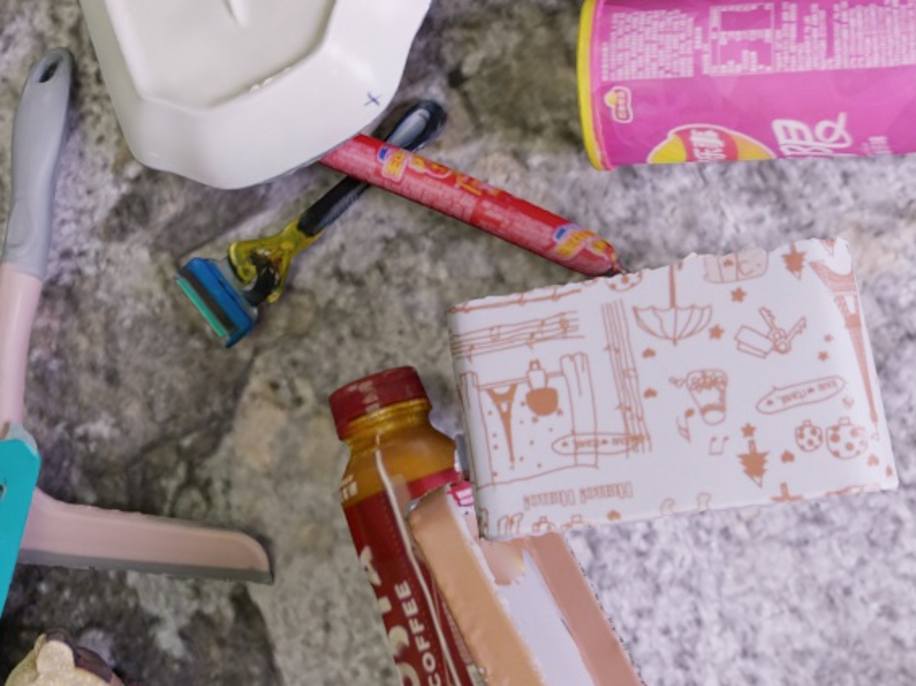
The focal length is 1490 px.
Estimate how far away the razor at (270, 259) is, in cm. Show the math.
Edges: (191, 304), (446, 112)
Physical size parallel to the image plane ~ 14.2 cm
Size in the image = sqrt((446 - 191)**2 + (304 - 112)**2) = 319 px
Distance from the camera = focal length * physical size / size in the image = 1490 * 14.2 / 319 = 66.3 cm
